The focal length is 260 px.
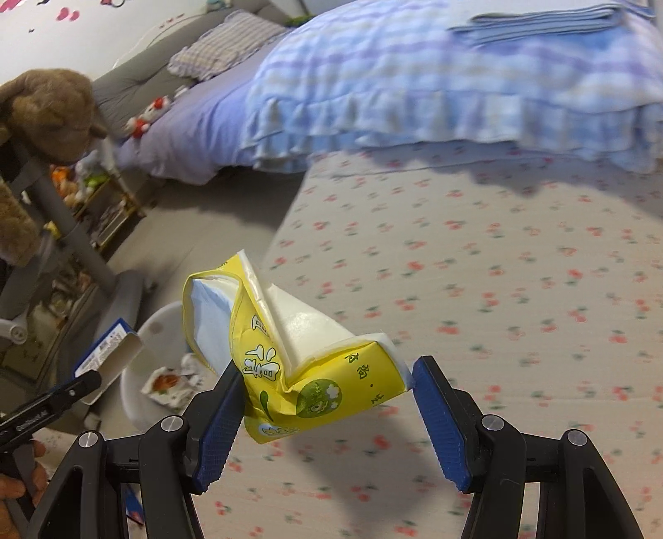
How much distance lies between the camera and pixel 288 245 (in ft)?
1.069

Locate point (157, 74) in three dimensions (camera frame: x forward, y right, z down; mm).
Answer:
(1027, -881, -1024)

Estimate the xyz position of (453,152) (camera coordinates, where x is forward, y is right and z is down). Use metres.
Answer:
(0.303, 0.145, -0.146)

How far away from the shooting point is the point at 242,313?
11.3 cm

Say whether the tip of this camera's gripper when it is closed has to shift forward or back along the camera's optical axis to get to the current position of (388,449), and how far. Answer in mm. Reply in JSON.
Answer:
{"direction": "forward", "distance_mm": 50}

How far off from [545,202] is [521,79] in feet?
0.421

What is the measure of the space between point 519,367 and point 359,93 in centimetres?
34.0

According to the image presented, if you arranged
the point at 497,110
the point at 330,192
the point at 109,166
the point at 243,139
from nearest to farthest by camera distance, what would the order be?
1. the point at 497,110
2. the point at 330,192
3. the point at 243,139
4. the point at 109,166

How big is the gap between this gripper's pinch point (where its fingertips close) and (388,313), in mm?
119

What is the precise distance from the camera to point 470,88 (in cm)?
23.1

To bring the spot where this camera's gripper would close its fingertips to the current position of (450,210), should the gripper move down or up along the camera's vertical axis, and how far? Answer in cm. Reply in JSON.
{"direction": "up", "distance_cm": 10.2}

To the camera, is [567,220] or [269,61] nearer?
[567,220]

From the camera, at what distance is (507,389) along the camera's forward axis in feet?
0.551

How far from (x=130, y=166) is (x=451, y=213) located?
1.377 meters

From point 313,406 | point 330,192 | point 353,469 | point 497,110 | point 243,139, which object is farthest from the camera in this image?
point 243,139

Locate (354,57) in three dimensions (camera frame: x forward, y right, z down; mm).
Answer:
(302, 30, -284)

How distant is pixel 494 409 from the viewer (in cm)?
16.4

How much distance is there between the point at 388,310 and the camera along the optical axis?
0.787 feet

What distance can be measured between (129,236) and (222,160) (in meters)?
1.100

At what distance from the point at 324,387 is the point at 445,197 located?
0.834 feet

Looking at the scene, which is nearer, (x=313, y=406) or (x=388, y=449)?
(x=313, y=406)

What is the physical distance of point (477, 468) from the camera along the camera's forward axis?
5.7 cm

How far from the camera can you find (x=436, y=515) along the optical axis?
0.450ft

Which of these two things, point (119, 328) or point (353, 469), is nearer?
point (353, 469)

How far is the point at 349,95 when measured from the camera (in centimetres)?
32.3

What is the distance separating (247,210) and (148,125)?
56.6 cm

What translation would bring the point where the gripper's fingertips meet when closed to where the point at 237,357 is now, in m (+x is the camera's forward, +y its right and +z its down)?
(-0.024, -0.037, -0.005)
